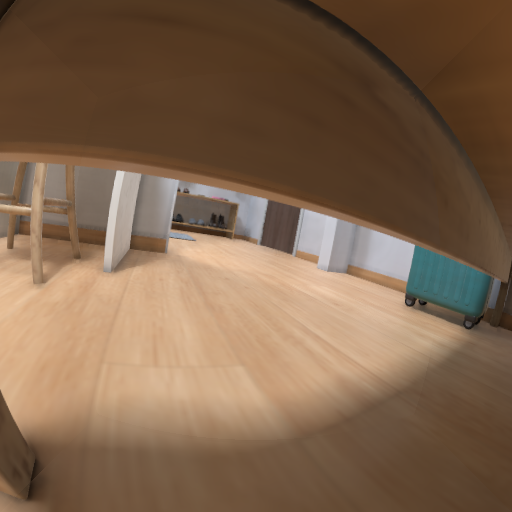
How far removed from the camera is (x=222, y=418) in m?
0.19

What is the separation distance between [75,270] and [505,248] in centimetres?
119.6

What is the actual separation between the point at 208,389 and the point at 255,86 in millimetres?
278

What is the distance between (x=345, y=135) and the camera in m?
0.08

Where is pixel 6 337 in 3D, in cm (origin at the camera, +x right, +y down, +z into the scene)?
(-33.7, 11.0, 17.1)

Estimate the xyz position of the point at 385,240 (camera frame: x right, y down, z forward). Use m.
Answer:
(0.834, -0.100, 1.349)

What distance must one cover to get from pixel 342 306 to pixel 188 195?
261.8cm

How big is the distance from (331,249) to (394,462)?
1.46m

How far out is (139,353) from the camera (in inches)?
10.66

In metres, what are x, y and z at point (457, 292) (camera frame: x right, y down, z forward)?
(0.724, 0.131, 0.615)

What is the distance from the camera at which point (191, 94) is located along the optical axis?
0.06 metres

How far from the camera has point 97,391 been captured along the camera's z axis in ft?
0.58

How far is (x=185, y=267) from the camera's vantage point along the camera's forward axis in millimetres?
872

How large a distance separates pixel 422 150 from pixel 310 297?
0.69 meters

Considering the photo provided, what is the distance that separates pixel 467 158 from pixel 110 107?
282 millimetres

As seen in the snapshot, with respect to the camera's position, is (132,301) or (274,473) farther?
(132,301)

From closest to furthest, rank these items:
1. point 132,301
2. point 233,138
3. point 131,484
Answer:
point 233,138 → point 131,484 → point 132,301

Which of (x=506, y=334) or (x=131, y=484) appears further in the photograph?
(x=506, y=334)

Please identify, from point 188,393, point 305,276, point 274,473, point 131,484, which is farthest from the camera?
point 305,276

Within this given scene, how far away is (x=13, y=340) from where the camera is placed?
17.5cm

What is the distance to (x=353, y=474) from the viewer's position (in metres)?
0.13

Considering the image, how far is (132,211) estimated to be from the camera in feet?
3.02

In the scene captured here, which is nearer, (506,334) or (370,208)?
(370,208)
